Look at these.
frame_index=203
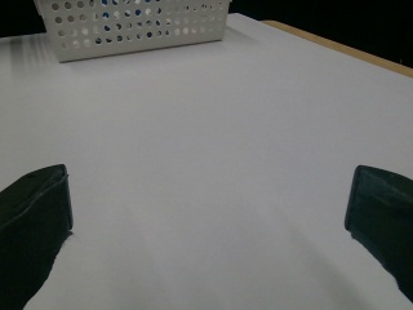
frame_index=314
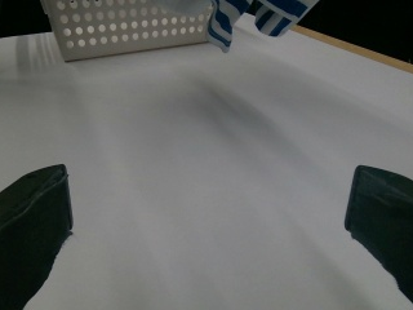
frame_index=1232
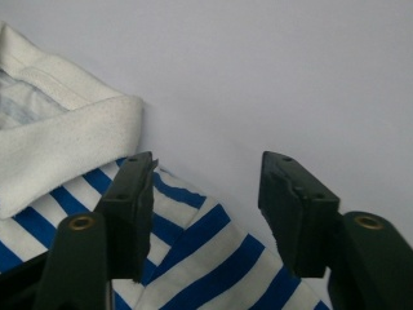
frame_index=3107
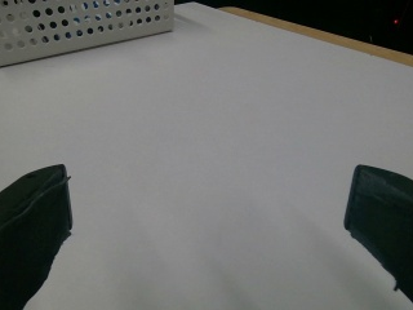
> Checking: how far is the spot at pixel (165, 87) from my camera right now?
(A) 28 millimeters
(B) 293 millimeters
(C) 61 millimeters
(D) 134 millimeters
(B) 293 millimeters
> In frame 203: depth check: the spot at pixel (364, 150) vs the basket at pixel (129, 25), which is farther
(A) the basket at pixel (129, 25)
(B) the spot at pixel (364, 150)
(A) the basket at pixel (129, 25)
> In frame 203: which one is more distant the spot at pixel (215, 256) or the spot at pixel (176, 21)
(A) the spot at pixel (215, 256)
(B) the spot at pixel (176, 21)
(B) the spot at pixel (176, 21)
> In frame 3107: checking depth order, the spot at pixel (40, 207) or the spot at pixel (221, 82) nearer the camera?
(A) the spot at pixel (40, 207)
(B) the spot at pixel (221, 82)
(A) the spot at pixel (40, 207)
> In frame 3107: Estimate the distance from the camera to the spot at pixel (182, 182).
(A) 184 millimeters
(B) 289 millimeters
(A) 184 millimeters
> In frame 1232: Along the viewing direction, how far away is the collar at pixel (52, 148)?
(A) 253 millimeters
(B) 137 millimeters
(B) 137 millimeters
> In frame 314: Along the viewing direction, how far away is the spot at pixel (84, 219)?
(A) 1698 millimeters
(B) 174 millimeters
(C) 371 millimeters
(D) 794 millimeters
(B) 174 millimeters
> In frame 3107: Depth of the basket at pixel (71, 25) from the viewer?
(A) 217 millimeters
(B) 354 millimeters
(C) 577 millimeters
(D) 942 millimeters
(B) 354 millimeters
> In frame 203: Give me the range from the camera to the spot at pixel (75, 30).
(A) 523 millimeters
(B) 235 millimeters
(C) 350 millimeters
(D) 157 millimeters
(C) 350 millimeters
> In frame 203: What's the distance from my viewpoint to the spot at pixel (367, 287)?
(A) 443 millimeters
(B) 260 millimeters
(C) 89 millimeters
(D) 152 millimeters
(D) 152 millimeters
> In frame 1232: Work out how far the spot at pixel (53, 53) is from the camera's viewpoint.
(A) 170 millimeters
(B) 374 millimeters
(A) 170 millimeters
